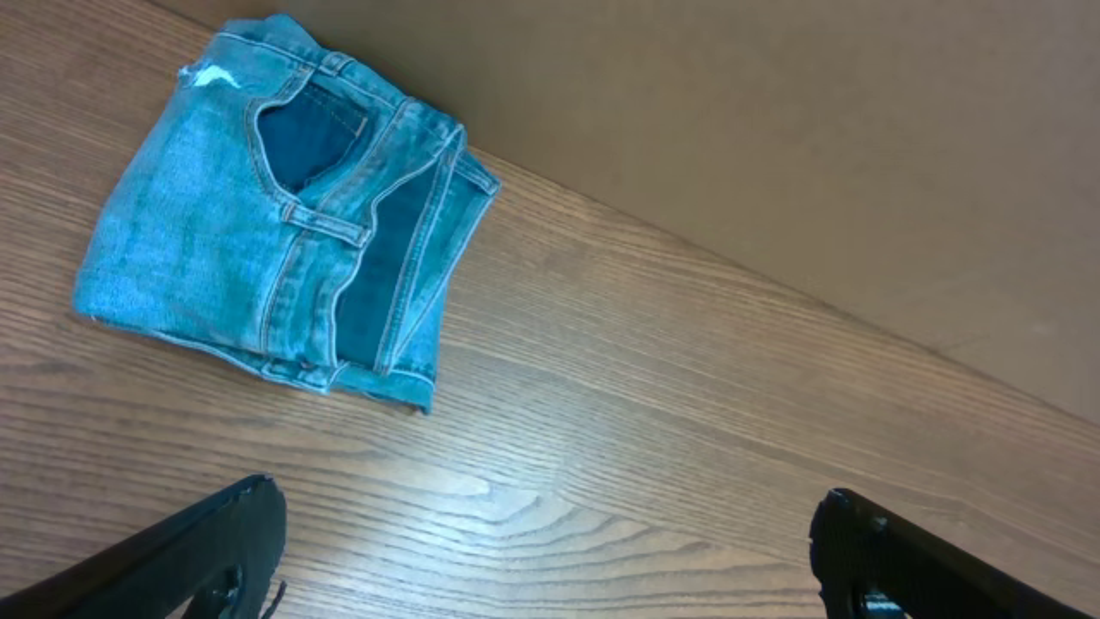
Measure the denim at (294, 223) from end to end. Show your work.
True size ≈ 19.9 cm
Opposite edges: (244, 368), (351, 59)
Size in the image = √((351 − 244)² + (368 − 59)²) = 327 px
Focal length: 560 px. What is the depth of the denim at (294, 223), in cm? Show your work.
Depth = focal length × true size ÷ size in the image = 560 × 19.9 ÷ 327 = 34.1 cm
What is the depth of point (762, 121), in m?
0.351
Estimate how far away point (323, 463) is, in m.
0.353
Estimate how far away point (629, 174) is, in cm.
43.8
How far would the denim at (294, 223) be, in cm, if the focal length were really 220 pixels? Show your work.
Depth = focal length × true size ÷ size in the image = 220 × 19.9 ÷ 327 = 13.4 cm
